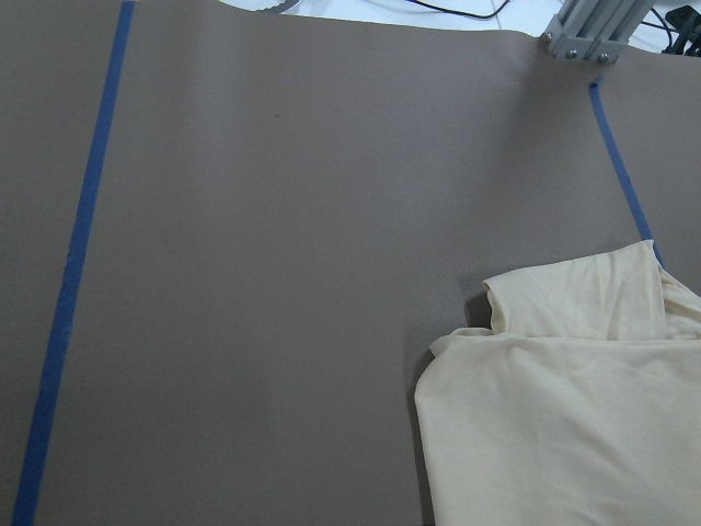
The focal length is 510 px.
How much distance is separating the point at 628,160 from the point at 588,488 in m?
0.272

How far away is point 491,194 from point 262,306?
0.189 meters

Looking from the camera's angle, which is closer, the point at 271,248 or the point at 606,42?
the point at 271,248

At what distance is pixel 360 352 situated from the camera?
30.5 centimetres

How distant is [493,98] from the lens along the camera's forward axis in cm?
42.7

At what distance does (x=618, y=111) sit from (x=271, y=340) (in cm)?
36.4

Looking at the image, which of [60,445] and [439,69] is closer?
[60,445]

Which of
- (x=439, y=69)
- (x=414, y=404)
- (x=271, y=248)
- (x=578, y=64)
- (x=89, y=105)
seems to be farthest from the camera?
(x=578, y=64)

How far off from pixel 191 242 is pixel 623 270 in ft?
0.945

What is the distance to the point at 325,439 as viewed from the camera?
27.8 cm

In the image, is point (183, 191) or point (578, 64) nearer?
point (183, 191)

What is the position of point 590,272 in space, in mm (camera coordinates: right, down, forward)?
(165, 4, 350)

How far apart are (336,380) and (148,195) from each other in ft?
0.558

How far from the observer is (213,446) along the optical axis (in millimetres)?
267

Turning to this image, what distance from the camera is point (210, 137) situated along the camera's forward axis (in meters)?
0.360

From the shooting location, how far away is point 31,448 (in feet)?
0.828

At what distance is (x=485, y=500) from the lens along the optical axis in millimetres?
270

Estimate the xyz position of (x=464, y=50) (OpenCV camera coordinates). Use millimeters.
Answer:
(100, -189, 449)

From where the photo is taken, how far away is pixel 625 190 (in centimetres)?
40.3

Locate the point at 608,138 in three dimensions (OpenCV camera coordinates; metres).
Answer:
(0.216, -0.107, 0.427)

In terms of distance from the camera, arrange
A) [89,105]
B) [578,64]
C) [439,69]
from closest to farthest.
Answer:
[89,105] < [439,69] < [578,64]

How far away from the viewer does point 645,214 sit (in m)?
0.395

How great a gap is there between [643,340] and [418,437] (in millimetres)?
162
